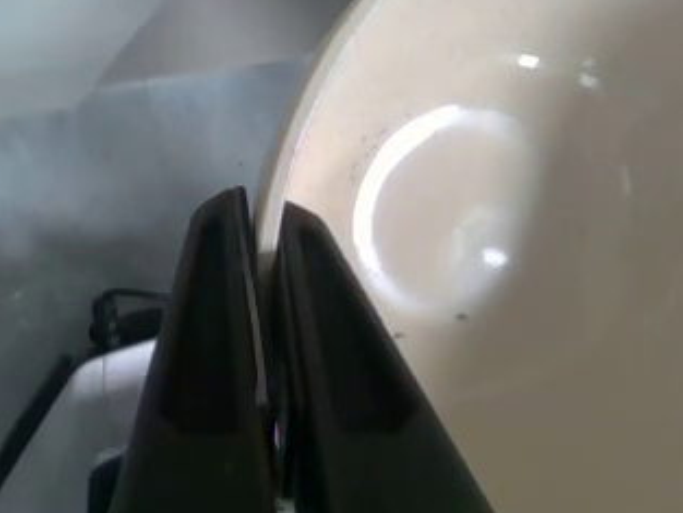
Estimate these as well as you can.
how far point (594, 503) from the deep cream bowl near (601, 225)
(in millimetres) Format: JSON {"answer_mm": 64}
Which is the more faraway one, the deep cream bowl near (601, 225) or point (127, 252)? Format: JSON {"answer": "point (127, 252)"}
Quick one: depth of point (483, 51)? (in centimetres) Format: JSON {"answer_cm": 15.9}
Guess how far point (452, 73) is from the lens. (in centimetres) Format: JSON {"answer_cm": 16.0}
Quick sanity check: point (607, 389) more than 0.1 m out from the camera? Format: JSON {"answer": true}
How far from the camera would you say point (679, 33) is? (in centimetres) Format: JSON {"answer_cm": 16.4}
